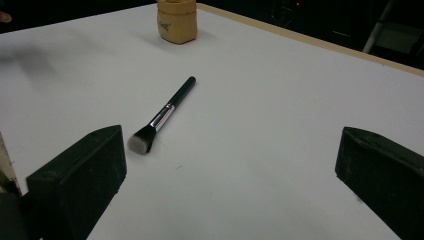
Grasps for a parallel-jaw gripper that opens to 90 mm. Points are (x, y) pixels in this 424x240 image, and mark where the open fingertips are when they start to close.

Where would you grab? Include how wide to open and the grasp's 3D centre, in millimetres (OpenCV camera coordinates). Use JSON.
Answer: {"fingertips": [[158, 106], [181, 113]], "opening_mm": 34, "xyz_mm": [-53, -12, 278]}

